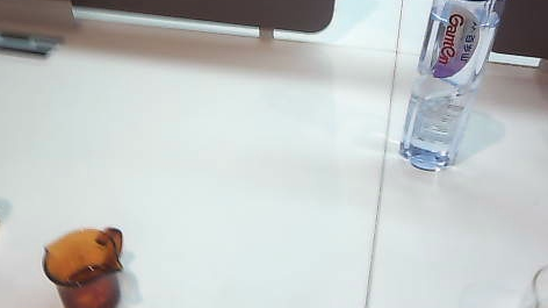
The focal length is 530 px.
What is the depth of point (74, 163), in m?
0.627
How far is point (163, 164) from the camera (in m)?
0.619
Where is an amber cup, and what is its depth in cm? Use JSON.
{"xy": [81, 262], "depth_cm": 46.1}
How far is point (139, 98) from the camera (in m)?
0.728
